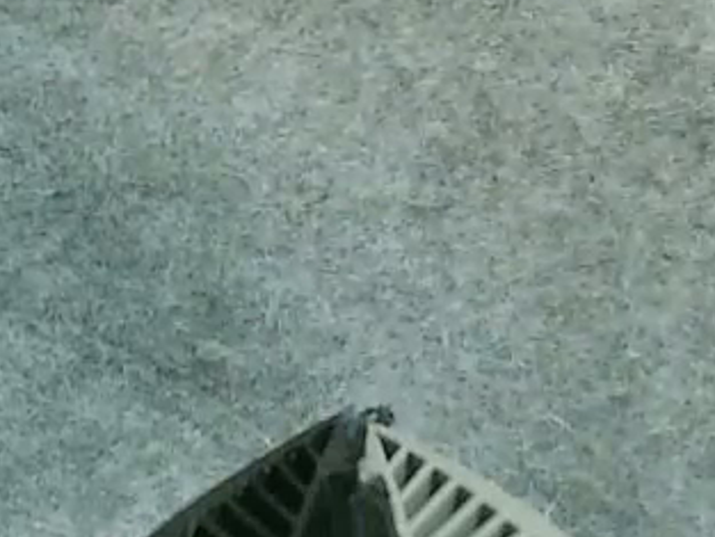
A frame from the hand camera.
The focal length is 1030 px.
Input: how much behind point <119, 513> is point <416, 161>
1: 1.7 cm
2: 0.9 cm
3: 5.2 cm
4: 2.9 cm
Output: 4: 2.9 cm
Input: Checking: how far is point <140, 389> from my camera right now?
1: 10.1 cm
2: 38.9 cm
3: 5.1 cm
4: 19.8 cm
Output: 4: 19.8 cm
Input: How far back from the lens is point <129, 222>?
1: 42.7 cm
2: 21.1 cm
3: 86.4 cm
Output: 2: 21.1 cm
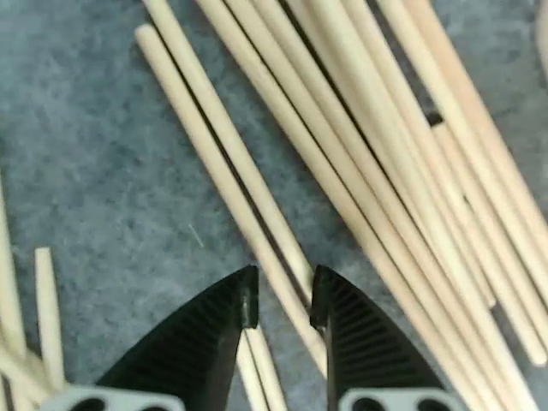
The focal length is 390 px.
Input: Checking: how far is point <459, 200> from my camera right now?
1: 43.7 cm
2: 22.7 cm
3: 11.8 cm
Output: 3: 11.8 cm
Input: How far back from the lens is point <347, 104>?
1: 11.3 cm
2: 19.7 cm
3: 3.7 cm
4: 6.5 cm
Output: 1: 11.3 cm
